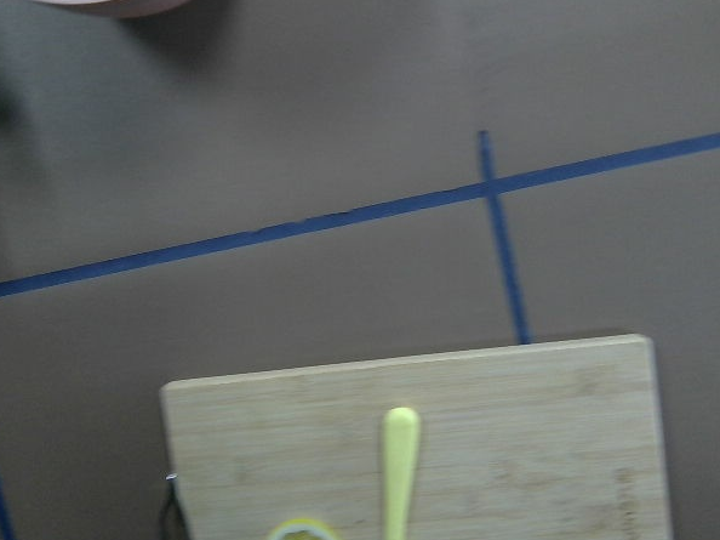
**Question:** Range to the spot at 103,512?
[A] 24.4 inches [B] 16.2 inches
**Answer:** B

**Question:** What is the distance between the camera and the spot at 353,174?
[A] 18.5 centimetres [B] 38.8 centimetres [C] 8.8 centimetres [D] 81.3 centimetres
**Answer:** B

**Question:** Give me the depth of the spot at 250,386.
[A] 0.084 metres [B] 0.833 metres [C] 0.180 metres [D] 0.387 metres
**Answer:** D

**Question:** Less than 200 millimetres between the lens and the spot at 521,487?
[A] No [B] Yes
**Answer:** A

